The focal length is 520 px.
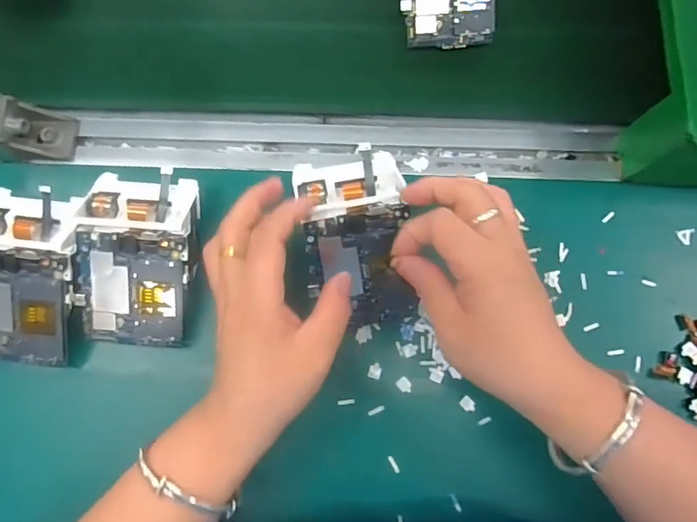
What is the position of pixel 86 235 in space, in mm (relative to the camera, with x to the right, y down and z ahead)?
(-174, -17, 333)

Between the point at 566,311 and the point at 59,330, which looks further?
the point at 566,311

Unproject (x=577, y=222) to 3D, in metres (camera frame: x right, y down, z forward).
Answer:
(0.171, -0.030, 0.395)

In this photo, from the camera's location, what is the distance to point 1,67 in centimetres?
43.3

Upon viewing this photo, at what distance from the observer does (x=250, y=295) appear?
0.275 metres

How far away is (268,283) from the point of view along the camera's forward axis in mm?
278

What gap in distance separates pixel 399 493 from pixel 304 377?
138 millimetres

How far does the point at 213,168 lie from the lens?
0.391 meters

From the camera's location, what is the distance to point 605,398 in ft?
0.889

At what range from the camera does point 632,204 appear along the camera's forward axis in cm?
39.8

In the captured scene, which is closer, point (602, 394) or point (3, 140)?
point (602, 394)

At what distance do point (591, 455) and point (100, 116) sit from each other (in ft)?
1.334

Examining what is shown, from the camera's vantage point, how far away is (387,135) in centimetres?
40.5

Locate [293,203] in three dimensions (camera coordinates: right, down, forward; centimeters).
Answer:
(-3.2, -3.4, 29.3)

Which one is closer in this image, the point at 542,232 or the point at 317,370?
the point at 317,370

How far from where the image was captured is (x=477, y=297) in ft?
0.907

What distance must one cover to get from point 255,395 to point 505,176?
248 mm

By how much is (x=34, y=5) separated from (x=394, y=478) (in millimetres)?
476

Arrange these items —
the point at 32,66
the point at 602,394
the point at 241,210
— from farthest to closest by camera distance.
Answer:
1. the point at 32,66
2. the point at 241,210
3. the point at 602,394

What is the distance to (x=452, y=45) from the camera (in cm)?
40.7

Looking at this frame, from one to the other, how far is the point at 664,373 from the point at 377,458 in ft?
0.684

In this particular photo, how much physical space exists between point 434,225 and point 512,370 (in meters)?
0.085

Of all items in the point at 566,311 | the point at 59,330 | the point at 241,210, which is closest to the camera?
the point at 241,210
